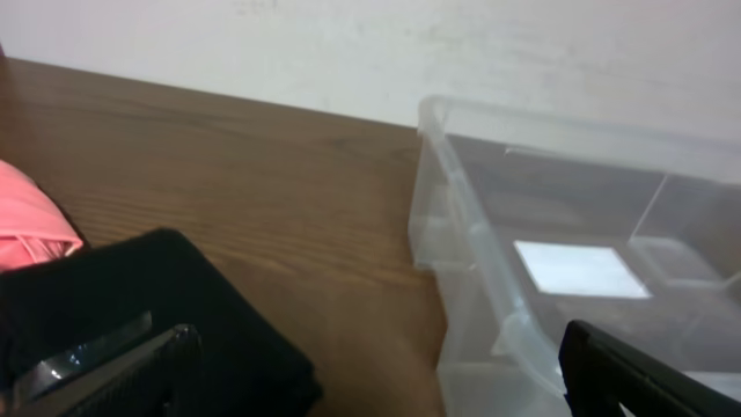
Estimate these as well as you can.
Does the TCP fall short of the coral-pink cloth at (39, 239) after 10 cm along its heading? Answer yes or no. -> yes
what's the side-to-side gap from the fingers to the dark cloth at (71, 299) -> left by 17.3 cm
Do you need to move left to be aligned with the coral-pink cloth at (39, 239)? Answer yes or no. -> yes
How far must the jaws travel forward to reach the level of the dark cloth at (71, 299)? -> approximately 9.8 cm
